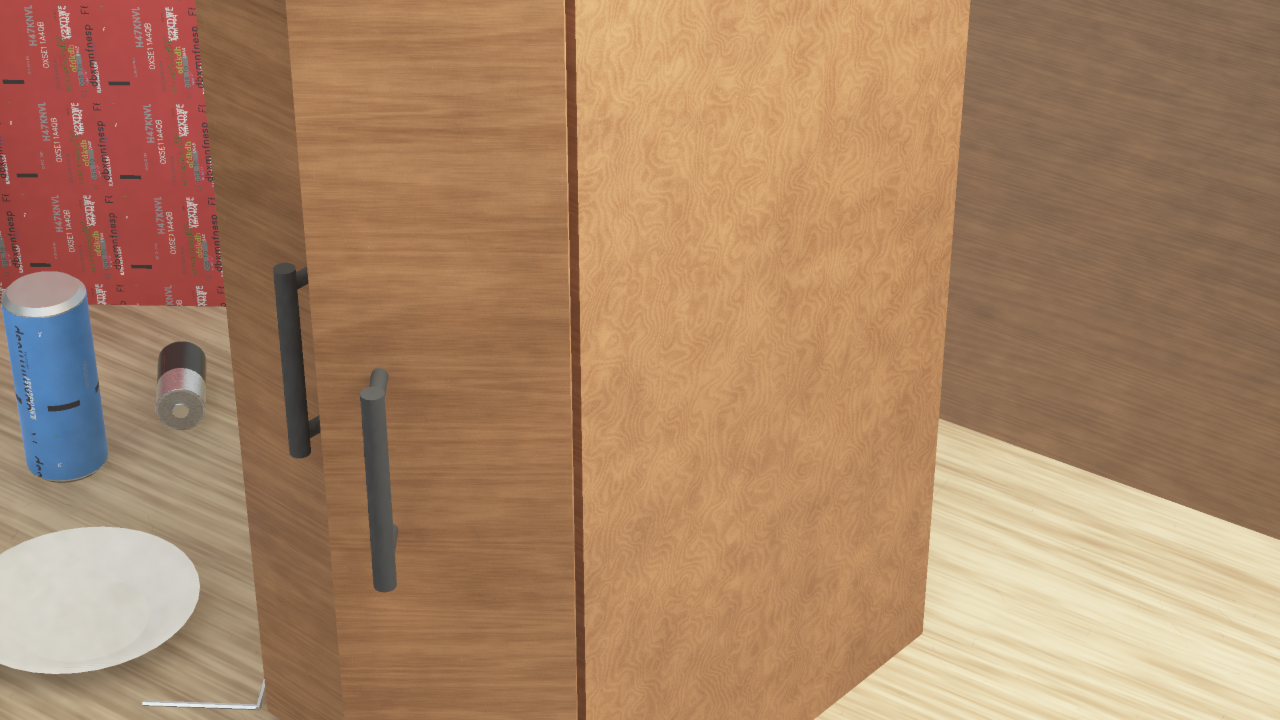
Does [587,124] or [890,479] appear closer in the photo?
[587,124]

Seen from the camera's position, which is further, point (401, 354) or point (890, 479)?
point (890, 479)

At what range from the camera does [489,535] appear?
121.5 cm

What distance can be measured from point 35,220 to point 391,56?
2.673 feet

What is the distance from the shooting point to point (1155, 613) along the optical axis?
1.561 meters

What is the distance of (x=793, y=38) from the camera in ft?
3.974

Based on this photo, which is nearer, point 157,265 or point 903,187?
point 903,187

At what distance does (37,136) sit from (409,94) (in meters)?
0.772

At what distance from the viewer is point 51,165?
1.802 metres

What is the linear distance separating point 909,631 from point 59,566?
20.59 inches

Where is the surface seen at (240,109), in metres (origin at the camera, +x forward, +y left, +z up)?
(1.251, 0.195, 0.122)

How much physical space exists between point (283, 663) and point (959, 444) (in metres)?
0.506

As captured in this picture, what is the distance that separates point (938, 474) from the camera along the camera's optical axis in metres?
1.684

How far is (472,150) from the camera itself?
1.104m

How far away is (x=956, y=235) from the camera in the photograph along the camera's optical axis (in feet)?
12.006

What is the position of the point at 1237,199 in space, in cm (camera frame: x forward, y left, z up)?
(374.8, -87.2, 23.4)

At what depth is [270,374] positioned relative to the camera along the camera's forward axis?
133.1 centimetres

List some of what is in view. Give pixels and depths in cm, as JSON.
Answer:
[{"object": "plate", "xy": [91, 598], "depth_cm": 156.7}, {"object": "hex key", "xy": [210, 705], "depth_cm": 148.6}]
